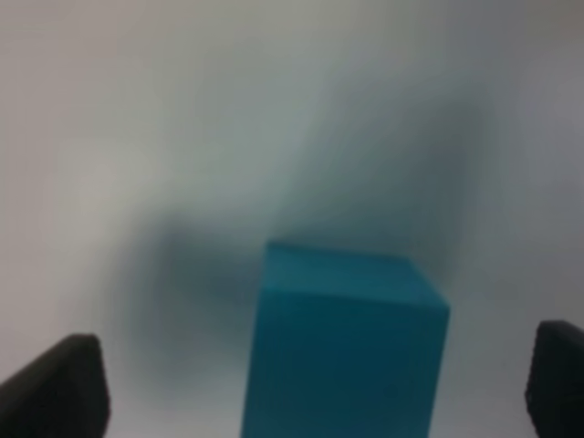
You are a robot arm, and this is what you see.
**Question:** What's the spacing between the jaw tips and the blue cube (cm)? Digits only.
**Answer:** 1.6

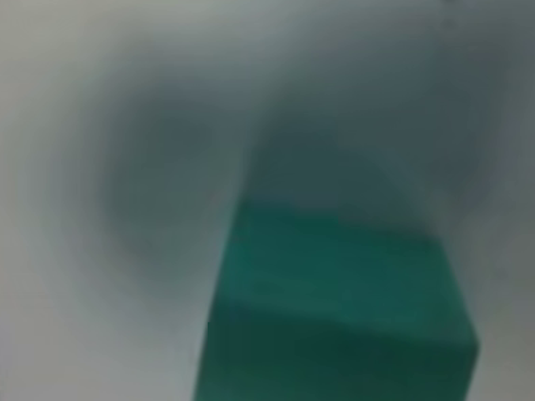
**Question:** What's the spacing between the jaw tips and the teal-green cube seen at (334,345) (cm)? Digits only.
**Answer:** 0.9

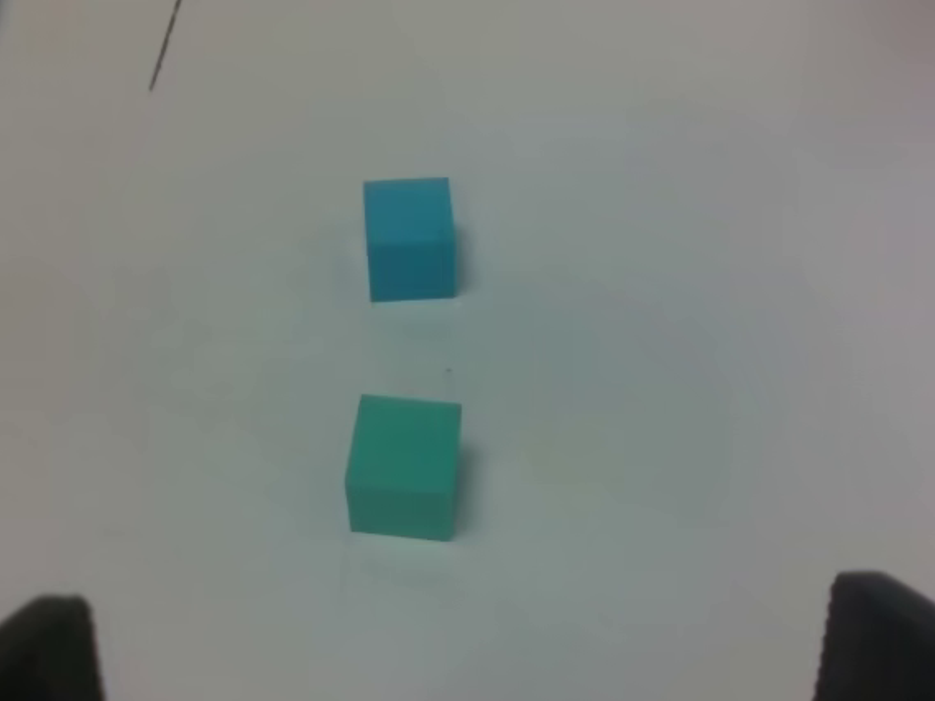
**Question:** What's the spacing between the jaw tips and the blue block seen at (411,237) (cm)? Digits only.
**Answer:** 32.8

